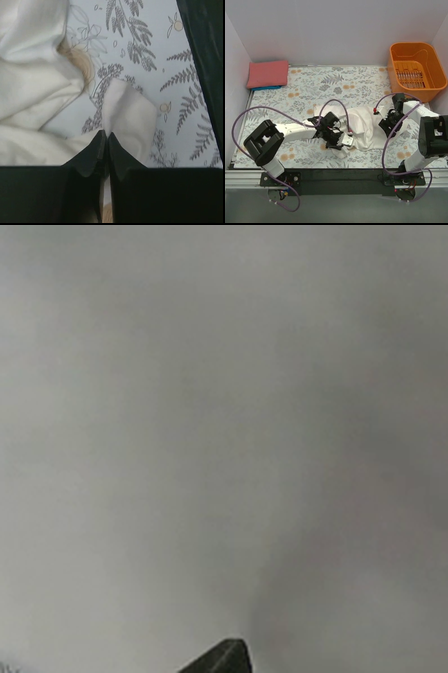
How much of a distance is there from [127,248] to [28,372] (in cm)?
3.0

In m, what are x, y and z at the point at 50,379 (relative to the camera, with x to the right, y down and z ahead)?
(-0.026, -0.011, 0.150)

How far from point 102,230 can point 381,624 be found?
0.254 ft

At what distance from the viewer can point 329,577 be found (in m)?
0.15

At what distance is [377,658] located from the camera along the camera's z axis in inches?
6.20

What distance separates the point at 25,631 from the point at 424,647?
0.269 ft

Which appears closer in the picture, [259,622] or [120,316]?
[120,316]

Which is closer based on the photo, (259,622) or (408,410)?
(408,410)

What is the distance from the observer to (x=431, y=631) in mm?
150

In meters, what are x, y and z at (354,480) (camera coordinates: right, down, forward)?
(0.020, 0.005, 0.139)

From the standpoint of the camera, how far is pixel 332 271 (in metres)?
0.12

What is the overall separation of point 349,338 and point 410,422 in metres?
0.01

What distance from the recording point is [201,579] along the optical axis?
16.3 cm

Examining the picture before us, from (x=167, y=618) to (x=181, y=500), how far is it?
0.095 ft

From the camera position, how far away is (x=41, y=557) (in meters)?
0.17

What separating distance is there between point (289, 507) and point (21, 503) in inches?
1.99

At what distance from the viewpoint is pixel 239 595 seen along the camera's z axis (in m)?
0.16

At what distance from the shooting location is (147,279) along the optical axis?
0.13 metres

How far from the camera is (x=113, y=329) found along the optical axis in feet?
0.46

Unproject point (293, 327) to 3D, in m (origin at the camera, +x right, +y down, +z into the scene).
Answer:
(0.010, -0.017, 0.129)
